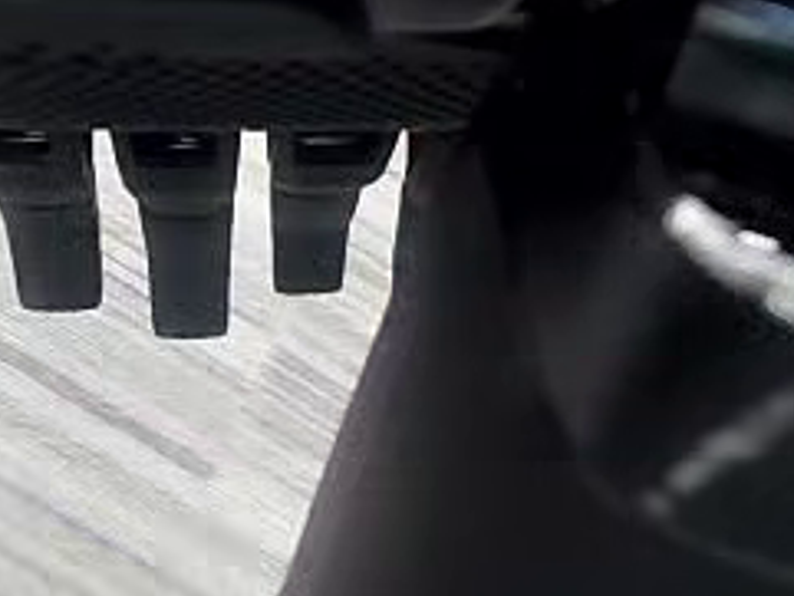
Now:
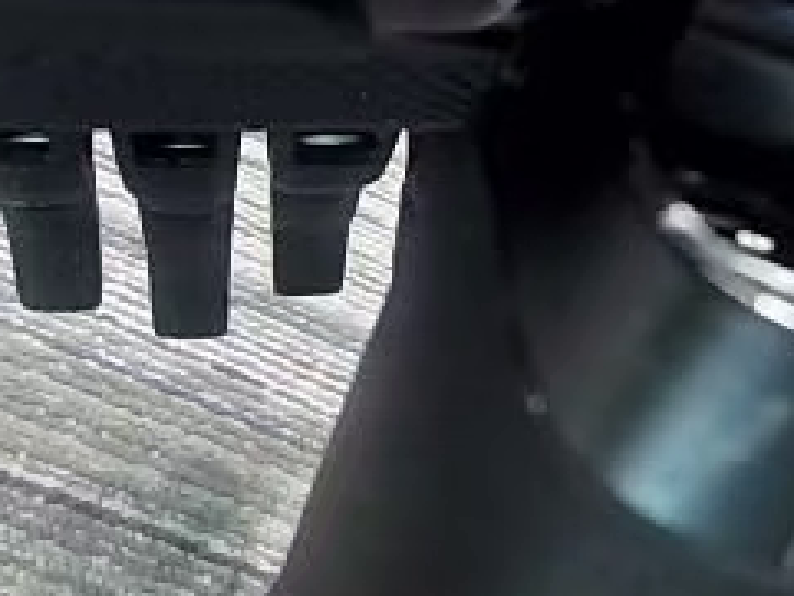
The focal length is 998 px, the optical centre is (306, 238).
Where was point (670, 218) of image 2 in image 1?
on the gripper
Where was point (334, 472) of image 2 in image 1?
on the gripper
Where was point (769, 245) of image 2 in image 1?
on the gripper
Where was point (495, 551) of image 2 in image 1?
on the gripper
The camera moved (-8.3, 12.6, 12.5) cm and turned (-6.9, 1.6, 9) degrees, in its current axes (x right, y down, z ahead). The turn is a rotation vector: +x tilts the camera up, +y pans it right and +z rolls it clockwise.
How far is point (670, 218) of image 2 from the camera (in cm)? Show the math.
Same point in image 1: it moves with the camera, so can't triangulate
Depth ≈ 5.8 cm
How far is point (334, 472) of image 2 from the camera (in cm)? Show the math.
Same point in image 1: it moves with the camera, so can't triangulate
Depth ≈ 9.1 cm
